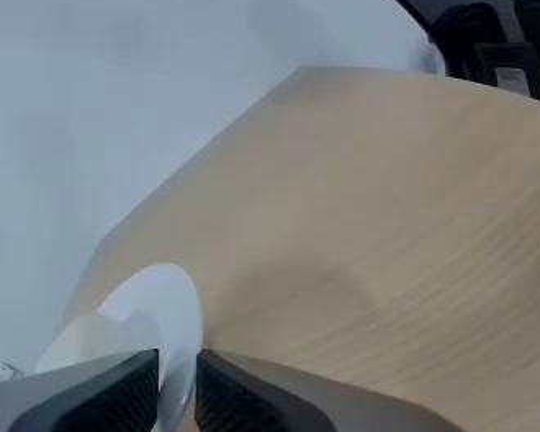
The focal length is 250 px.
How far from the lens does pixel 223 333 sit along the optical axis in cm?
22.8

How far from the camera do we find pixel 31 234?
735 millimetres

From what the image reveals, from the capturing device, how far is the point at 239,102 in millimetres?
719

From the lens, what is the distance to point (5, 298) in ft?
2.821

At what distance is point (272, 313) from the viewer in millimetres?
218

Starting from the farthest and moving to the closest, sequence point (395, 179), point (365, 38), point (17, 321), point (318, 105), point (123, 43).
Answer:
point (17, 321)
point (365, 38)
point (123, 43)
point (318, 105)
point (395, 179)

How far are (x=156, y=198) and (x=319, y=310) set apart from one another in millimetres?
637

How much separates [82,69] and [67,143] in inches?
9.91

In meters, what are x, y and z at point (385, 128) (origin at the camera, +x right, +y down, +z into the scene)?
(0.143, -0.104, 0.304)

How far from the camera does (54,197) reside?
0.693 m

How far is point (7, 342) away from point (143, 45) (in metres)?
2.321

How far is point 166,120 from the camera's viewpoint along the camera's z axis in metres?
0.687

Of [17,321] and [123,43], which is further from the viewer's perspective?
[17,321]

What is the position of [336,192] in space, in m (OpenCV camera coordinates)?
(0.072, -0.026, 0.282)

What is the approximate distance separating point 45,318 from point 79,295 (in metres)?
0.966

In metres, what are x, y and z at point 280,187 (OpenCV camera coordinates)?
(0.015, -0.039, 0.351)

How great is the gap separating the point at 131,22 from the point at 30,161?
599 mm

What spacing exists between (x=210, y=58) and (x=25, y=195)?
857 mm

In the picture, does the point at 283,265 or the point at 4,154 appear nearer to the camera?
the point at 283,265

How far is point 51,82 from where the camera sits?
517 mm

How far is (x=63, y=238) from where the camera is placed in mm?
784

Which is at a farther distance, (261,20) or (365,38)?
(365,38)

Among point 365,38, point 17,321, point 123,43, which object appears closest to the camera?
point 123,43
